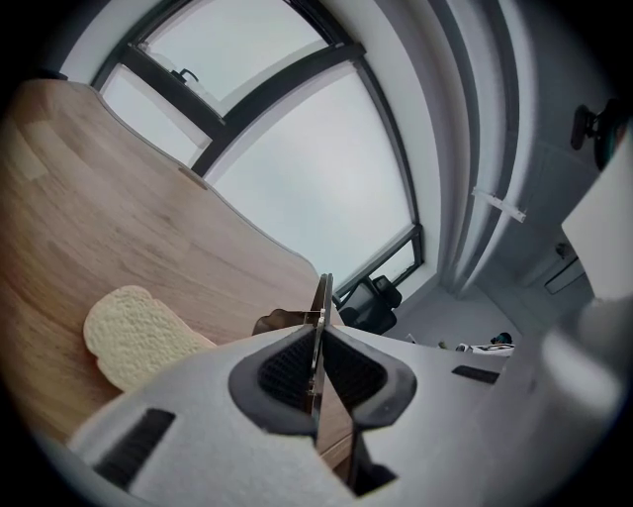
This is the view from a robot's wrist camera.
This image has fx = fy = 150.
Is the spot at (383, 204) located more distant from the camera compared to the spot at (391, 264)?
nope
the spot at (429, 195) further from lens than the spot at (448, 324)
nope
is the camera less than 3.3 ft away from the spot at (399, 307)
nope
From where this photo was taken, how far away is the spot at (381, 237)? A rough figure will do. Tell me briefly.
I'd say 5 ft.
Determine the distance from the spot at (196, 246) to the spot at (399, 307). A rough figure will do. Tell me briefly.
approx 9 ft
